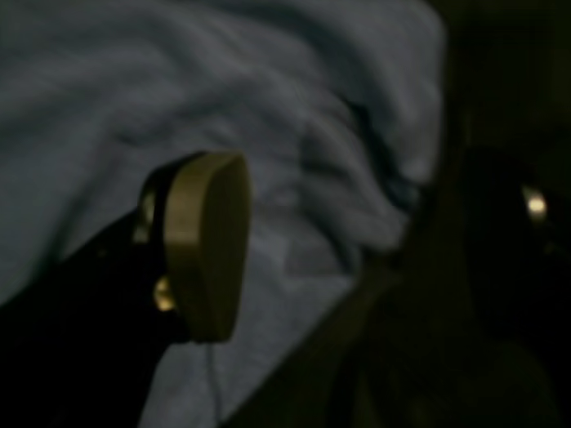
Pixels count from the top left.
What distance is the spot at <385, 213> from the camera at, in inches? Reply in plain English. The distance between the lens and the spot at <385, 213> is 7.9in.
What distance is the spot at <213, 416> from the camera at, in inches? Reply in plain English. The distance between the lens and the spot at <213, 416> is 8.6in.
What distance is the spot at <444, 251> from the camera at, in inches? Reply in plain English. The distance between the lens and the spot at <444, 251> is 7.7in.
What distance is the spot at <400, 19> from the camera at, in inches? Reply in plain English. The distance between the lens and the spot at <400, 19> is 6.7in.
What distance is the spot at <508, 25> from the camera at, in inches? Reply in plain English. The distance between the lens and the spot at <508, 25> is 7.7in.
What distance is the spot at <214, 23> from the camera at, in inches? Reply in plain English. The distance between the lens and the spot at <214, 23> is 7.2in.
